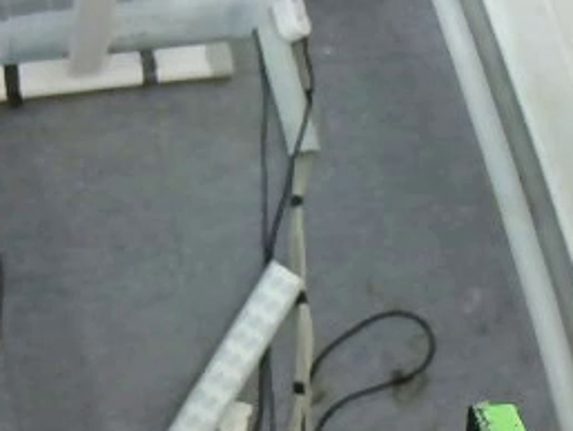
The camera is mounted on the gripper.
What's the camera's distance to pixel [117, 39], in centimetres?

About 129.0 cm.

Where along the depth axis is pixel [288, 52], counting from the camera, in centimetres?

About 140.7 cm.

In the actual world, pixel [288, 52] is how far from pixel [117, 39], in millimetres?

About 305 mm.

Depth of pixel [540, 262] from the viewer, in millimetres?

About 1417 mm.

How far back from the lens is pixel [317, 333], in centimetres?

About 126.9 cm.

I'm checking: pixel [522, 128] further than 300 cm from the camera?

No.

